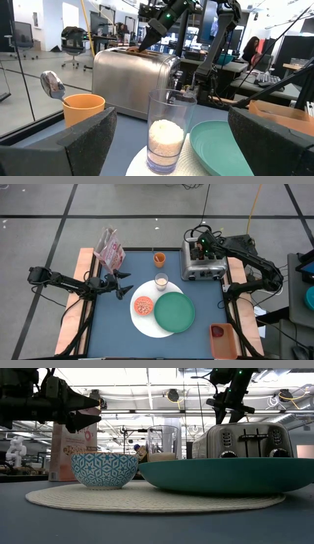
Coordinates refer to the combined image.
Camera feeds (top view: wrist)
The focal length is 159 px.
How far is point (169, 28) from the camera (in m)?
0.490
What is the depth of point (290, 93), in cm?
88.9
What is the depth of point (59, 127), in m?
0.386
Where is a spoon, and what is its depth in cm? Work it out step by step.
Location: (51, 85)
Edge pixels: (43, 72), (65, 104)
Span in pixels = sqrt((65 - 43)**2 + (104 - 72)**2) = 39 px
Actual span ~ 6.9 cm
Depth = focal length * actual span / span in pixels = 159 * 6.9 / 39 = 28.1 cm
